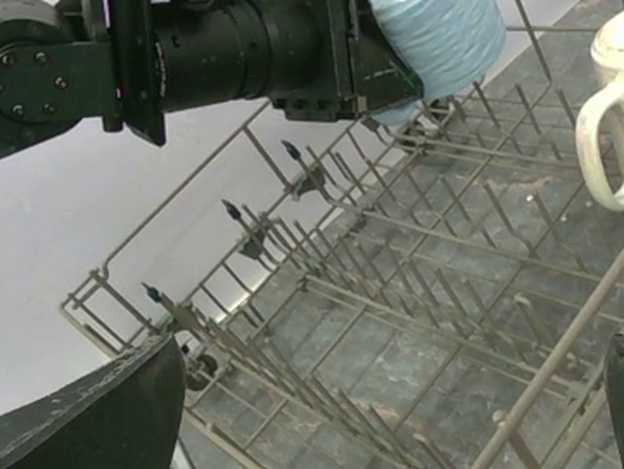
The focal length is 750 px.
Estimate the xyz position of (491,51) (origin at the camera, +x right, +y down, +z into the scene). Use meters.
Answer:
(0.124, -0.125, 0.506)

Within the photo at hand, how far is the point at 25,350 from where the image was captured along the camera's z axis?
0.794 metres

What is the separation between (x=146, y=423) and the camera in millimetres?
129

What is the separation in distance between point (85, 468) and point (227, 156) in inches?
28.20

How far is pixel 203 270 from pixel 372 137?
0.784 ft

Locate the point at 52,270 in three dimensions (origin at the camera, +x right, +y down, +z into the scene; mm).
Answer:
(-254, 37, 776)

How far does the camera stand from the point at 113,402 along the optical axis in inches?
4.57

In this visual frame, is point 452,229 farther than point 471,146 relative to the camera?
No

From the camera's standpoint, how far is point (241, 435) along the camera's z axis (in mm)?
653

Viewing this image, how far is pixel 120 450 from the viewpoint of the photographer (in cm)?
11.8

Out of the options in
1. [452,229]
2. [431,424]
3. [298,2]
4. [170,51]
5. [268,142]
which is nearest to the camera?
[170,51]

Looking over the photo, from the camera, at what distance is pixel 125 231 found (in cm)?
79.3

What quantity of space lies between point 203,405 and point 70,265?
204mm

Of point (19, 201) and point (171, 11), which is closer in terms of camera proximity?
point (171, 11)

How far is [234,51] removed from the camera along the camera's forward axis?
40.7 centimetres

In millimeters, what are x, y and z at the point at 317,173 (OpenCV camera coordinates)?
(8, -59, 747)

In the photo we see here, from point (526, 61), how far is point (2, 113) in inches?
23.83

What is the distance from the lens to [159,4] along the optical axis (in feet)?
1.273

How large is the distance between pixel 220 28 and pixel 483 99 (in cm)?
44.8

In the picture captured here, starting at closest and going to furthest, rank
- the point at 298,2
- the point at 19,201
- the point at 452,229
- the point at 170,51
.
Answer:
the point at 170,51 → the point at 298,2 → the point at 452,229 → the point at 19,201

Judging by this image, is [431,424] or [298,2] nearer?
[298,2]

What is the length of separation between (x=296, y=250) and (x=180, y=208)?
13.7 centimetres

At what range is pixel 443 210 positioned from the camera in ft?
2.340
